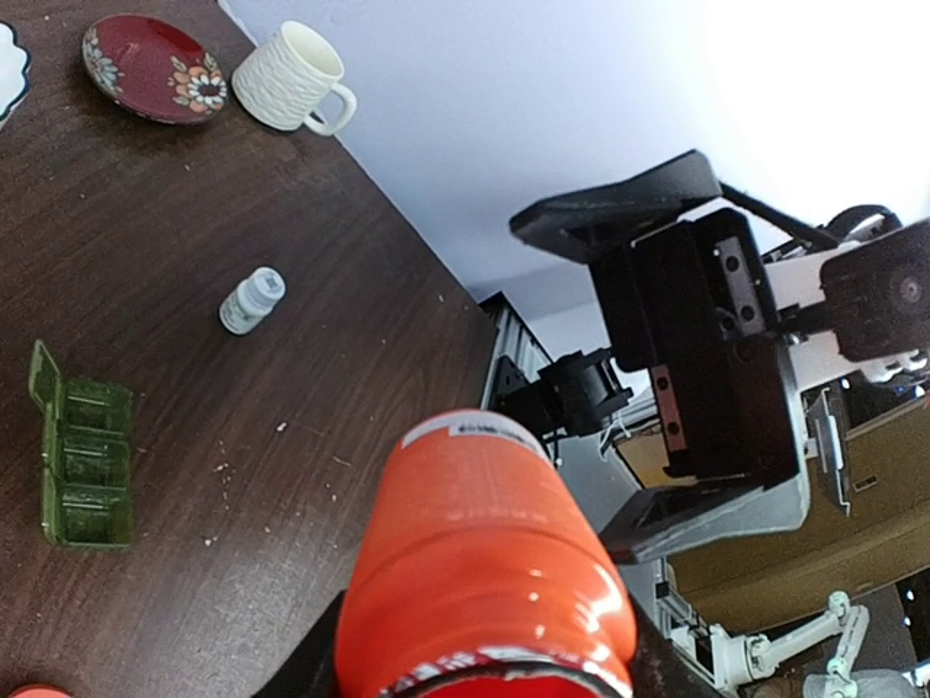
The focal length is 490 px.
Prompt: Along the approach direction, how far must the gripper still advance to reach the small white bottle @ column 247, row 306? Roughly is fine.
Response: About 23 cm.

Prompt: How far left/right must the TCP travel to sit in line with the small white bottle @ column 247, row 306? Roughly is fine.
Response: 16 cm left.

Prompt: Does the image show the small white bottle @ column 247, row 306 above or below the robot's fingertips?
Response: Above.

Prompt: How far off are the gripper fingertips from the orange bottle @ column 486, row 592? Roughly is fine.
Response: About 4 cm.

